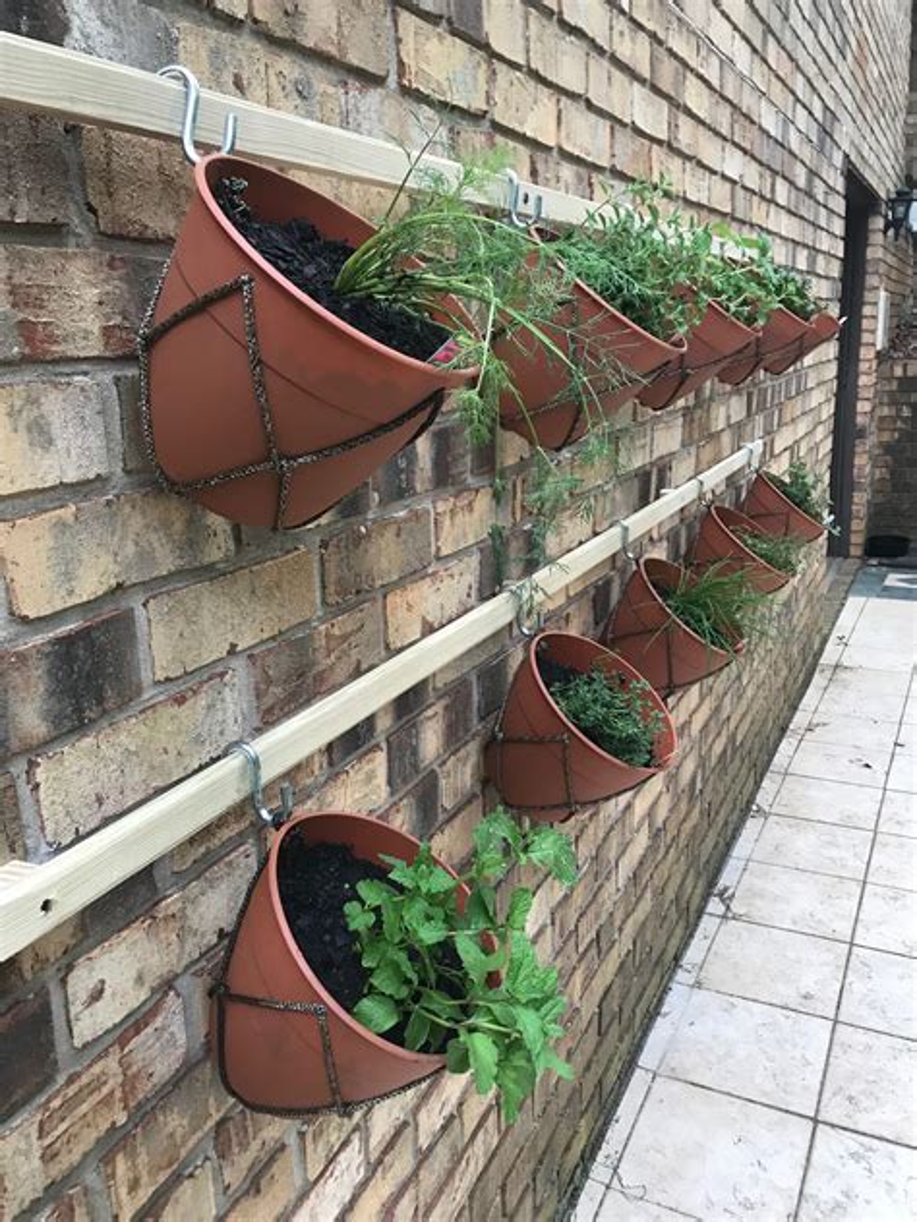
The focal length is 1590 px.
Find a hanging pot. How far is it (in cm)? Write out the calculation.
Pixel: (267, 368)
Endpoints: (202, 163), (318, 515)
Size in the image = √((318 - 202)² + (515 - 163)²) = 371 px
Actual size ≈ 24.5 cm
Distance = focal length × actual size / size in the image = 1590 × 24.5 / 371 = 105.0 cm
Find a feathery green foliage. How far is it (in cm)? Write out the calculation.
Pixel: (492, 310)
Endpoints: (407, 178), (608, 472)
Size in the image = √((608 - 407)² + (472 - 178)²) = 356 px
Actual size ≈ 28.1 cm
Distance = focal length × actual size / size in the image = 1590 × 28.1 / 356 = 125.5 cm
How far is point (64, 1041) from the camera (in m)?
1.11
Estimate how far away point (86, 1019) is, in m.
1.14
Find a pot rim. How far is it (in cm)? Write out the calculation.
Pixel: (289, 287)
Endpoints: (196, 165), (459, 385)
Size in the image = √((459 - 196)² + (385 - 165)²) = 343 px
Actual size ≈ 23.4 cm
Distance = focal length × actual size / size in the image = 1590 × 23.4 / 343 = 108.5 cm
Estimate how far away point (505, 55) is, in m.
1.62
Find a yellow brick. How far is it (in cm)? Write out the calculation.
Pixel: (134, 758)
Endpoints: (41, 811), (236, 698)
Size in the image = √((236 - 41)² + (811 - 698)²) = 225 px
Actual size ≈ 16.4 cm
Distance = focal length × actual size / size in the image = 1590 × 16.4 / 225 = 115.9 cm
